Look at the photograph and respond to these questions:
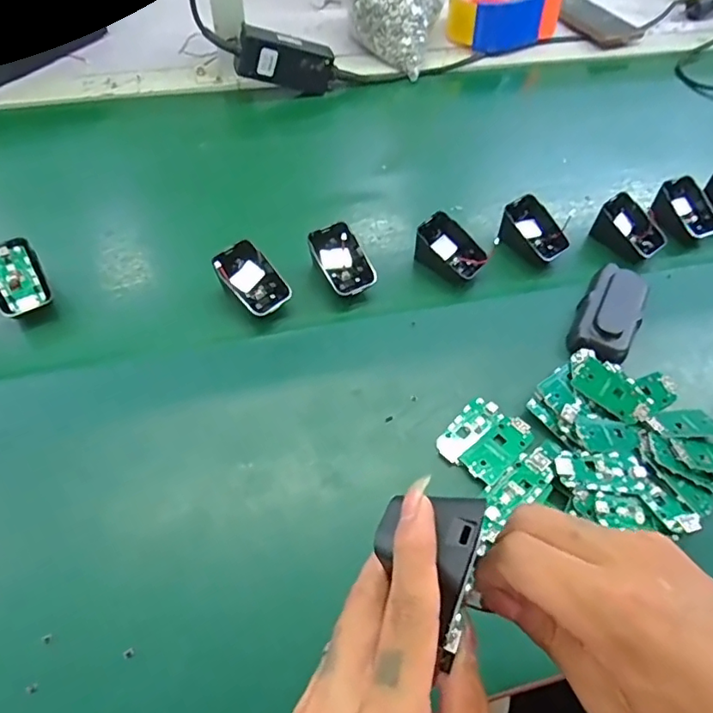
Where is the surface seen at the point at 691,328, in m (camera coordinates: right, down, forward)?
(0.310, -0.026, 0.504)

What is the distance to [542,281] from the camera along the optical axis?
547mm

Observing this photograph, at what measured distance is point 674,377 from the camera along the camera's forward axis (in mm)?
476

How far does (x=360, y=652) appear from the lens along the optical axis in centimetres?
20.2

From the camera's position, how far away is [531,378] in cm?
46.1

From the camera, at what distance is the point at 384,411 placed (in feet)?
1.447

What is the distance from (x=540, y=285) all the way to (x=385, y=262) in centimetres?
15.7

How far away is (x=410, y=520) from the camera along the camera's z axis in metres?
0.207

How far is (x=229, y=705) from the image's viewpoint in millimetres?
334

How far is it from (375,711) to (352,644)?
0.101 feet

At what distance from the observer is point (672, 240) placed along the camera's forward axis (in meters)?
0.576

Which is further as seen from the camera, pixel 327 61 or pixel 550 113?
pixel 550 113

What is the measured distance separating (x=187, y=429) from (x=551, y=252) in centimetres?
38.5

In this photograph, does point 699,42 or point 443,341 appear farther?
point 699,42

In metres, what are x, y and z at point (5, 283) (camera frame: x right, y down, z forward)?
(-0.300, -0.062, 0.467)

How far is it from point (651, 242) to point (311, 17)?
621 mm

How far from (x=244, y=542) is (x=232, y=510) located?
25 mm

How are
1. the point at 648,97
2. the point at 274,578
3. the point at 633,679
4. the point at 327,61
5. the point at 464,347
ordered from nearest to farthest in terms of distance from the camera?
the point at 633,679 < the point at 274,578 < the point at 464,347 < the point at 327,61 < the point at 648,97

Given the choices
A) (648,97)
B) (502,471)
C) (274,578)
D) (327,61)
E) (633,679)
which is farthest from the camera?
(648,97)

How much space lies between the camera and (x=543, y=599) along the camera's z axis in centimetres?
20.1

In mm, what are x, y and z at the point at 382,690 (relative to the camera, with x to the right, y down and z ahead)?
(9, 110, 179)

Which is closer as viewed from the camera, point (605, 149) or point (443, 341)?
point (443, 341)

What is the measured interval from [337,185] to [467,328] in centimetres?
36.1
